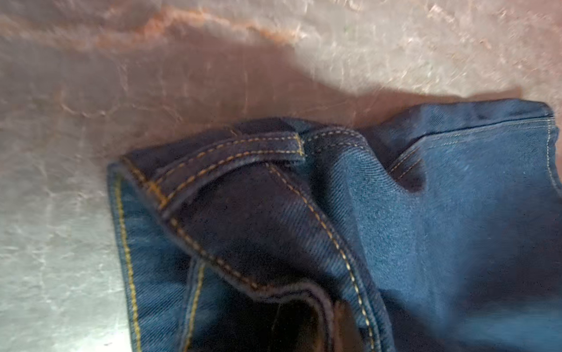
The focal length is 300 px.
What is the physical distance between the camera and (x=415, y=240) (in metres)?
0.21

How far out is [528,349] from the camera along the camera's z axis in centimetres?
23.7

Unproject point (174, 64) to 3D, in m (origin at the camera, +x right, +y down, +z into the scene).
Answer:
(-0.051, -0.052, 0.155)

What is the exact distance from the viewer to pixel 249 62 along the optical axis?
0.560 feet

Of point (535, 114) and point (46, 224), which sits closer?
point (46, 224)

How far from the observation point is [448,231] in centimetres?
24.4

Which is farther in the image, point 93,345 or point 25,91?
point 93,345

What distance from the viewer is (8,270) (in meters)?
0.14

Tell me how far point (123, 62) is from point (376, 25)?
6.51 inches

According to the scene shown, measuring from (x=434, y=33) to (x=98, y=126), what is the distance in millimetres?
251

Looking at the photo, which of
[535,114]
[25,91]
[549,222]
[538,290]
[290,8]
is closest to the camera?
[25,91]

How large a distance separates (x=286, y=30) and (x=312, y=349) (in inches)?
6.24

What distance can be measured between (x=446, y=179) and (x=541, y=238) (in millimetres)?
131

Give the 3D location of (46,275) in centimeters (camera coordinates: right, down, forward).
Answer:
(-9.5, 3.7, 14.5)

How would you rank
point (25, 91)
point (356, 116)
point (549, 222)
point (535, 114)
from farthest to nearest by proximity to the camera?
1. point (535, 114)
2. point (549, 222)
3. point (356, 116)
4. point (25, 91)

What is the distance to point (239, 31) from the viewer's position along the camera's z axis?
16.6 centimetres

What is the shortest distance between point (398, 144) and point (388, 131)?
0.041 ft

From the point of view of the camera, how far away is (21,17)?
0.13 m

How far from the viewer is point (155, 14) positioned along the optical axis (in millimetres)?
149

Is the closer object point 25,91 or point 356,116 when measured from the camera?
point 25,91

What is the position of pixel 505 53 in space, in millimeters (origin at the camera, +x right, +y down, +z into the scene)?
(252, -129, 292)

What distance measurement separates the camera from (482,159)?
26.3 cm

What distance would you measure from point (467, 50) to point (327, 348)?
29.2 cm
